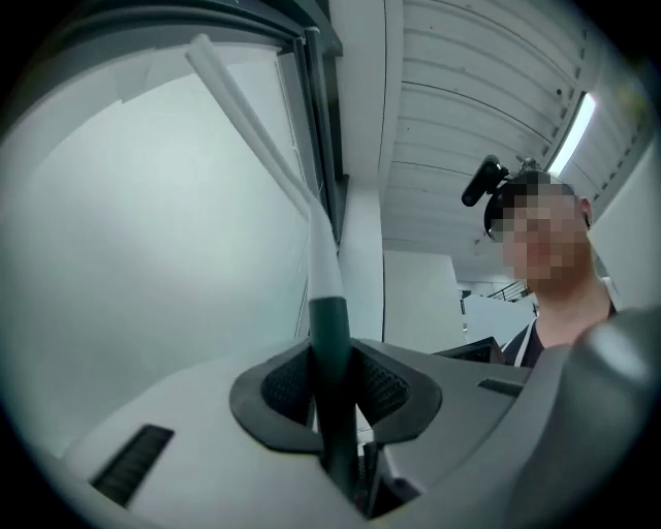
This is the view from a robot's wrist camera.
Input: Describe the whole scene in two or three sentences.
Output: A gripper with dark, textured fingers holds a long tool that is white or pale grey at one end and dark green at the other. A large pale panel with a dark frame fills the left side. On the right, a person with a blurred-out face and a device on their head stands under a white ribbed ceiling.
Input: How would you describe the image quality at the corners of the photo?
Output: Dark, with fisheye distortion
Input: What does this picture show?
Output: It shows a wide-angle view from a gripper holding a long two-coloured tool indoors, with a person nearby.
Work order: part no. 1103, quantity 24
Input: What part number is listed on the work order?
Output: The part number listed is 1103.
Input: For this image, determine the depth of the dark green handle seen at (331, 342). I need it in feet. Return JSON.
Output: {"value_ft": 0.3}
